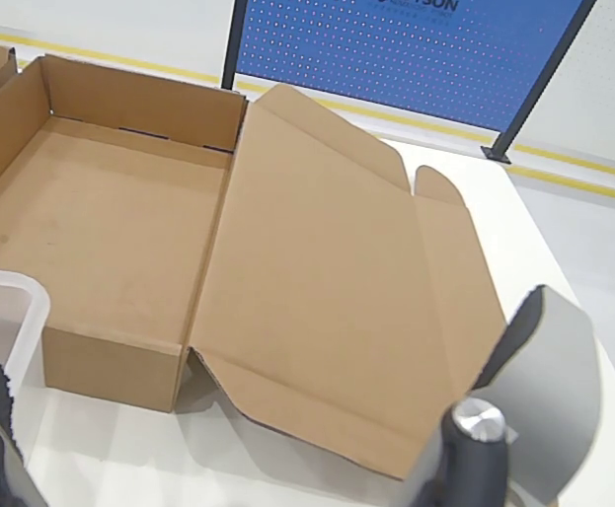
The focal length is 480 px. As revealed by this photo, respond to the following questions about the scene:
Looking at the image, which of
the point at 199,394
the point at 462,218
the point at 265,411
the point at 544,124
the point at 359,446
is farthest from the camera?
the point at 544,124

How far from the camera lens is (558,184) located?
98.34 inches

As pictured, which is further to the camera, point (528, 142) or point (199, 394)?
point (528, 142)

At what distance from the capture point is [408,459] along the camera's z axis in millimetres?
268

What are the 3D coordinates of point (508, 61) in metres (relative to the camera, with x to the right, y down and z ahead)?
(0.919, -0.876, 2.395)

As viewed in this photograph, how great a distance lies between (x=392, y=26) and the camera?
7.511 feet

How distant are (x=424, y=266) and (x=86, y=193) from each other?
31.3 cm

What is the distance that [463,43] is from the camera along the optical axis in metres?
2.347

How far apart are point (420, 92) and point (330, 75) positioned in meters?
0.447

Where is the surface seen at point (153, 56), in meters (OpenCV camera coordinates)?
(-0.760, -0.986, 2.347)

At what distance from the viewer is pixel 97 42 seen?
7.492ft

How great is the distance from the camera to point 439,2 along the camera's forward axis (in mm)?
2230

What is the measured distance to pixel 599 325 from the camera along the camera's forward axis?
1.746m

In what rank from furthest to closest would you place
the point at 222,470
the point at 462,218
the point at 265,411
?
the point at 462,218
the point at 222,470
the point at 265,411

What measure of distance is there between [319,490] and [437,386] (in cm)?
11.9

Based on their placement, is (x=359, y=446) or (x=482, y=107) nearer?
(x=359, y=446)

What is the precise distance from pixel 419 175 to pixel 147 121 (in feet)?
0.989

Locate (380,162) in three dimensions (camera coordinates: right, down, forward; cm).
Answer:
(7.8, -9.7, 53.8)

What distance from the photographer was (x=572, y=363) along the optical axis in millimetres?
92

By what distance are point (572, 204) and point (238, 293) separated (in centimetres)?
244.8

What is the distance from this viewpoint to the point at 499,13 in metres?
2.263

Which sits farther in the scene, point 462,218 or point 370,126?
point 370,126

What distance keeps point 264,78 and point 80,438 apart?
7.848 feet
